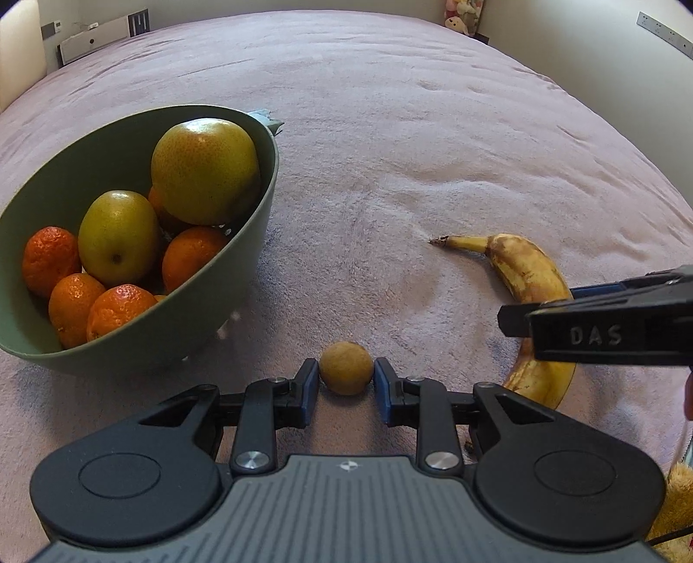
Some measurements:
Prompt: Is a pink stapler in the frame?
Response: No.

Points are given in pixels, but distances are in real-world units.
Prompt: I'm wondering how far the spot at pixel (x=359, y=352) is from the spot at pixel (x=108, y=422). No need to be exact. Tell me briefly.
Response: The distance is about 6 inches.

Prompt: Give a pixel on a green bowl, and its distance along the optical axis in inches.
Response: (x=243, y=277), 5 inches

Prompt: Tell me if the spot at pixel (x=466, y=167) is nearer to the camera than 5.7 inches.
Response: No.

